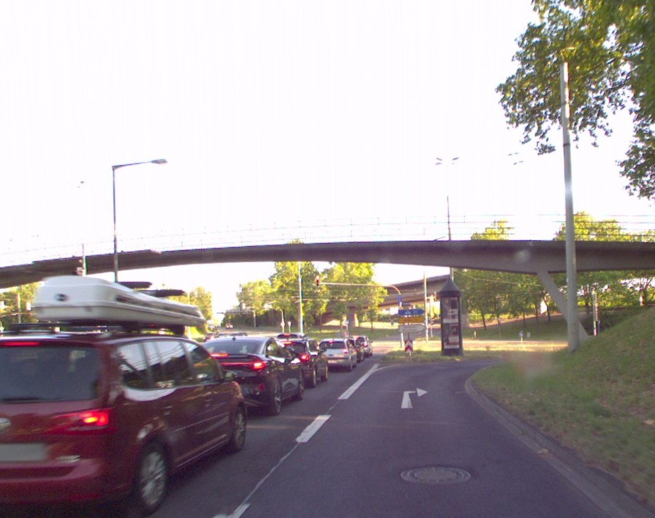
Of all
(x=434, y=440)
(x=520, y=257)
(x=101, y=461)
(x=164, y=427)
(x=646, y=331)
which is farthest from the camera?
(x=520, y=257)

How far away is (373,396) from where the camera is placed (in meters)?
13.4

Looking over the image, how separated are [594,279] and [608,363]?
66566mm

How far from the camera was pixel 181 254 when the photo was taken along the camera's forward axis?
3543 cm

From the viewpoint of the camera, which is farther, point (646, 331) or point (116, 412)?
point (646, 331)

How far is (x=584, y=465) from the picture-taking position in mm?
5237

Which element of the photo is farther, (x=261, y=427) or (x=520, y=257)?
(x=520, y=257)

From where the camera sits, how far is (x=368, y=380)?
18645 millimetres

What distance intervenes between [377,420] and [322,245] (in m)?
21.4

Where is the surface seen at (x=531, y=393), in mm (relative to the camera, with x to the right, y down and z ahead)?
(4447, 2855, 11430)

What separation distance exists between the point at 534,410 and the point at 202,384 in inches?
204

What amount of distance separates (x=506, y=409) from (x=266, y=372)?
457 cm

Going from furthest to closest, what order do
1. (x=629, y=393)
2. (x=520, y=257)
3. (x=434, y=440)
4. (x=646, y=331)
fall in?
(x=520, y=257) → (x=646, y=331) → (x=629, y=393) → (x=434, y=440)

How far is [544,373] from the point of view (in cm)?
1358

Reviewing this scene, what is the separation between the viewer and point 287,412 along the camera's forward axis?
11.0m

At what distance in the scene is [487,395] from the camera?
11.7 metres

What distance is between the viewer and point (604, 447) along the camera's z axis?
5439 millimetres

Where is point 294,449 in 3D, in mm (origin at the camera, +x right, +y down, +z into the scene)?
(-409, 2412, 7026)

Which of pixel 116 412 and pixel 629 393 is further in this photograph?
pixel 629 393

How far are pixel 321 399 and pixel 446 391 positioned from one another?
142 inches

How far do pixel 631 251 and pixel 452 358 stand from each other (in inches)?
487

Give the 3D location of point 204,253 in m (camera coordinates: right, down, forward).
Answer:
(-7.09, -0.17, 34.80)

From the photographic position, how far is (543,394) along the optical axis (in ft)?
35.1
